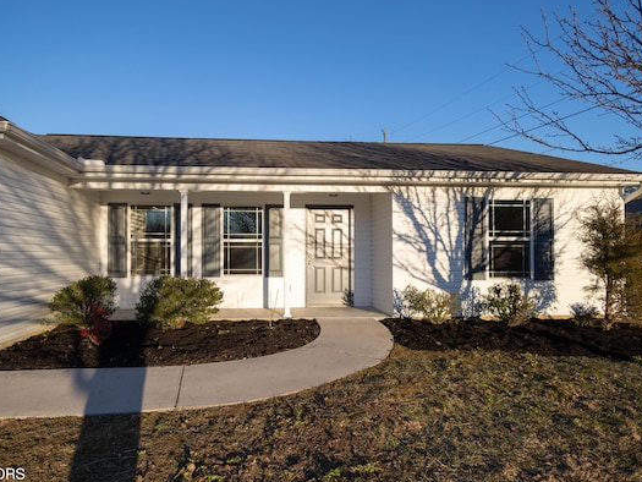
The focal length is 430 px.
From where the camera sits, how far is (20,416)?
378 cm

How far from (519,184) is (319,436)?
7002mm

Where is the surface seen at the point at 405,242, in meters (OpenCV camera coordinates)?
(1.64, 0.03, 8.54)

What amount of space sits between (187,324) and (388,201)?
14.8 feet

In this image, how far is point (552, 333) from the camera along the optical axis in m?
7.29

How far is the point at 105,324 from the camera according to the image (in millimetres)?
6370

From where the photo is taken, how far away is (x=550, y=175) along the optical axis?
835 centimetres

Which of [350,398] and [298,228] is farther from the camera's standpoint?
[298,228]

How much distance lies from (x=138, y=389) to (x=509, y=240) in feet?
23.9

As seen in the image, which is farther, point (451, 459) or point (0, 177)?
point (0, 177)

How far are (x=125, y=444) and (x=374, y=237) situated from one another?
7074 millimetres

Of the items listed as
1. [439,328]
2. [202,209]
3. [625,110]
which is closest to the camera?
[625,110]

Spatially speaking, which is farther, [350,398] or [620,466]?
[350,398]

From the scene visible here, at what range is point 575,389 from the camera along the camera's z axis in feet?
15.4

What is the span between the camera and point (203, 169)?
7601 mm

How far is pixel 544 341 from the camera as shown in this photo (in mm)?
6716

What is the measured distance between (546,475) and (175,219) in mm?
8036

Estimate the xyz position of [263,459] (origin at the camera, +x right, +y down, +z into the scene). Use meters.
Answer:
(-0.42, 1.57, 3.12)

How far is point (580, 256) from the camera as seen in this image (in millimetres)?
8946

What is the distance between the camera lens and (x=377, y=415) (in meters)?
3.94

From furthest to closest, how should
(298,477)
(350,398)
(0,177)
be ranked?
(0,177) → (350,398) → (298,477)

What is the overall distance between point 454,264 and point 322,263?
280 cm

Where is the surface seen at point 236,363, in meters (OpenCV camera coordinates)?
(-1.08, 1.57, 5.54)
